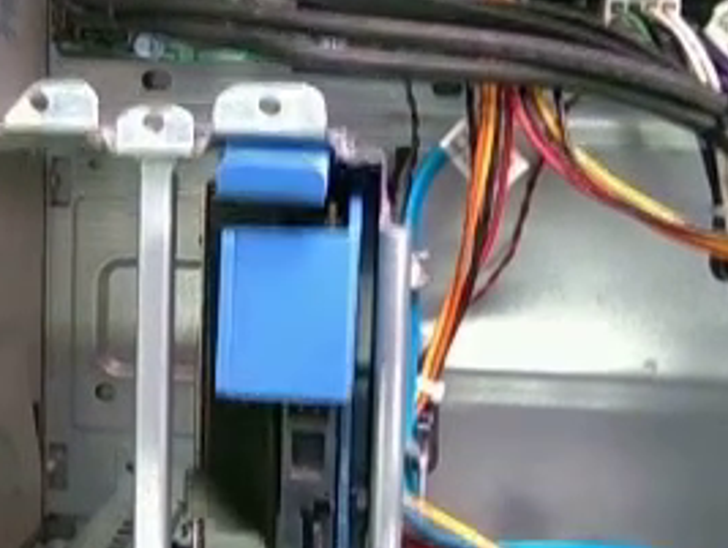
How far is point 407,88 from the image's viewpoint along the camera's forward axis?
0.994 feet

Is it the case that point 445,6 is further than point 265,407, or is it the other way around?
point 445,6

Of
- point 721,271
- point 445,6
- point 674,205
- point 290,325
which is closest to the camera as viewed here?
point 290,325

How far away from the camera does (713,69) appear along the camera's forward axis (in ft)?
0.832

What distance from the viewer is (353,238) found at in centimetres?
16.8

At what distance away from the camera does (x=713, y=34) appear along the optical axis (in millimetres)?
284

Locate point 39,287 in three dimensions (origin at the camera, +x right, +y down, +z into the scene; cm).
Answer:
(-9.7, 0.4, 31.5)

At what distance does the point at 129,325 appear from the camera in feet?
1.064

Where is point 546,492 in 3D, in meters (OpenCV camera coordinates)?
(0.054, 0.065, 0.333)

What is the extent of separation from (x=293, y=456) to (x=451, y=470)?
16.3 centimetres

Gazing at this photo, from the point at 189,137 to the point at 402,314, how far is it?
0.151 ft

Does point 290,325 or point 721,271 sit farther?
point 721,271

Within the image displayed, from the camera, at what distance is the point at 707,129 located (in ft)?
0.795

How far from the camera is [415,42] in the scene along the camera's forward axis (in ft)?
0.754

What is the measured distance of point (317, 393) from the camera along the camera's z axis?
169mm

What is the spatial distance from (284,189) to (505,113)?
3.95 inches

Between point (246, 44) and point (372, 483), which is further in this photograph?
point (246, 44)

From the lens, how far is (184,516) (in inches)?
7.02

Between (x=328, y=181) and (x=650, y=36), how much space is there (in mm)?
132

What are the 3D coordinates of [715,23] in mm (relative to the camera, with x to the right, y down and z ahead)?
(90, -65, 284)

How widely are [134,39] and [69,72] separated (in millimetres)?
25

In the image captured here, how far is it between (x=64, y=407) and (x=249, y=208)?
182 mm

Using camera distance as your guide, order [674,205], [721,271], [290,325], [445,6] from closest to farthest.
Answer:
1. [290,325]
2. [445,6]
3. [721,271]
4. [674,205]
